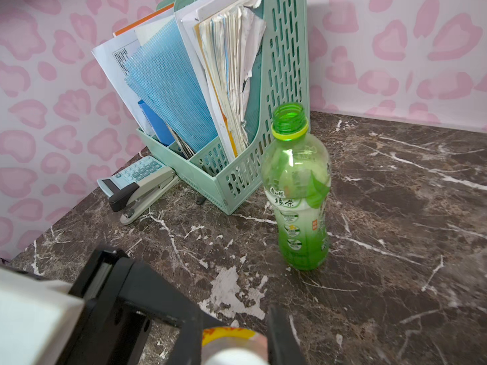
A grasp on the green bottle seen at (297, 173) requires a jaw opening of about 62mm.
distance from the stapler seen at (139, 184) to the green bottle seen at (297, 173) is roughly 385mm
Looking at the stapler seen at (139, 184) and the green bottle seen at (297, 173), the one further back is the stapler.
